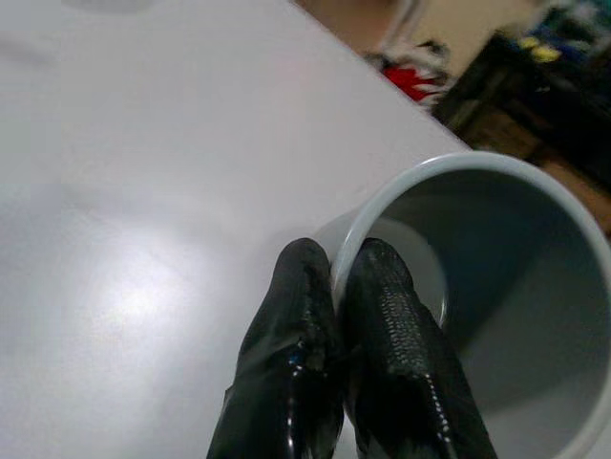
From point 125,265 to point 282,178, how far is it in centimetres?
14.4

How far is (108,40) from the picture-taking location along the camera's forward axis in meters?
0.328

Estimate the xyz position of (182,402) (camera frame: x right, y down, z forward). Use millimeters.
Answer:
(-56, 82, 181)

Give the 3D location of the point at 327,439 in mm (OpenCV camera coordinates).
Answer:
(4, 34, 63)

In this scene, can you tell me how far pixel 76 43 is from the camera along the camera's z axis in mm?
308

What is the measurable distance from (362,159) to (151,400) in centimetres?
28.8

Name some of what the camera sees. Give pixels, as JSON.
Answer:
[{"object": "pale grey cup", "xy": [483, 288]}]

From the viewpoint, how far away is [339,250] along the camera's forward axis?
0.269 feet

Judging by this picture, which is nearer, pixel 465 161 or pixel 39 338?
pixel 465 161

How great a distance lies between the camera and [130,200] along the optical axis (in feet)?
0.782

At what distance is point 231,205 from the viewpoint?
0.272 meters

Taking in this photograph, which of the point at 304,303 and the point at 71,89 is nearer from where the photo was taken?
the point at 304,303

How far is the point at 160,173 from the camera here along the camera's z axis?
262 mm

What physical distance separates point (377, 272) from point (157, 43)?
366mm

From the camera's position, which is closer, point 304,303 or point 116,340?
point 304,303

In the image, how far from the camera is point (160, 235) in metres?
0.232

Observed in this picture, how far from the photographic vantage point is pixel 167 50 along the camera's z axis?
14.04 inches

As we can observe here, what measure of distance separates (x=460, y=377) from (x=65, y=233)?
212 millimetres
